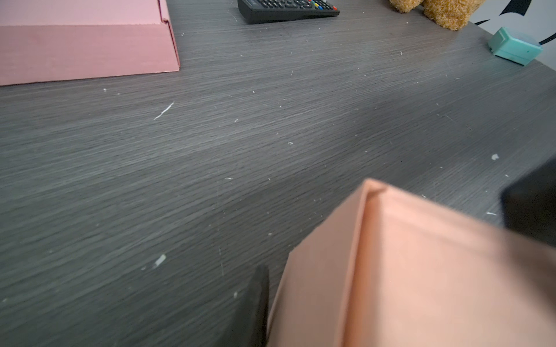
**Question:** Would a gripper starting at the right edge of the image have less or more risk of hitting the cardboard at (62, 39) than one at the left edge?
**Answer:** Less

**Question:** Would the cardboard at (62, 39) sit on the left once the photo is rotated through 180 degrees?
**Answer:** No

